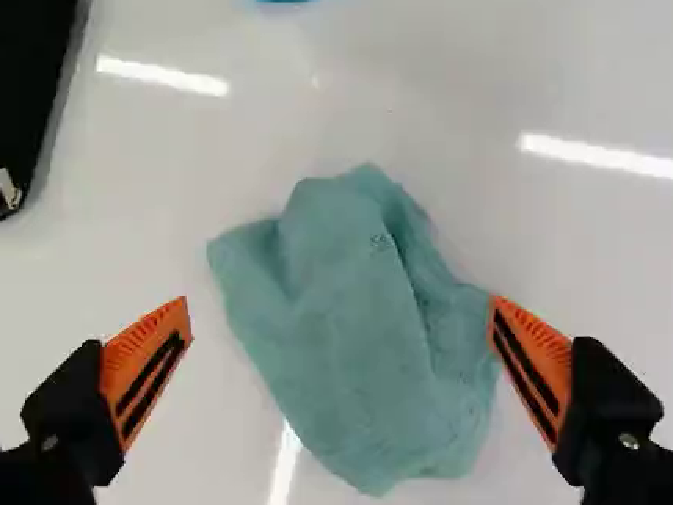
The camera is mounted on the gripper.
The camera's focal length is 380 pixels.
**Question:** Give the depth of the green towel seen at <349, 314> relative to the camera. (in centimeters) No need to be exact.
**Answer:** About 24cm.

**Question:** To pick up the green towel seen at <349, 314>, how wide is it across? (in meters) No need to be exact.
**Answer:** About 0.15m.

